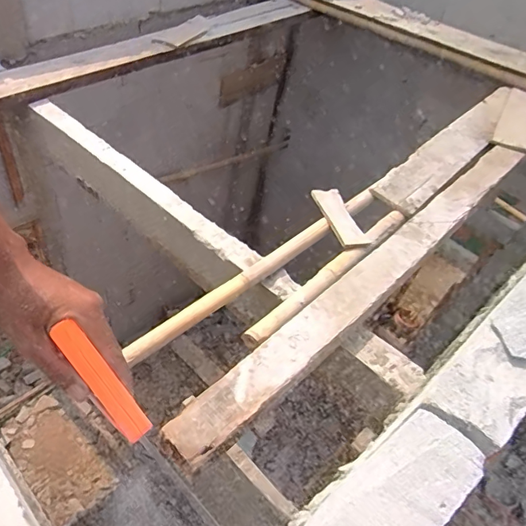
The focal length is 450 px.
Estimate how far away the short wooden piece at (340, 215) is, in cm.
148.3
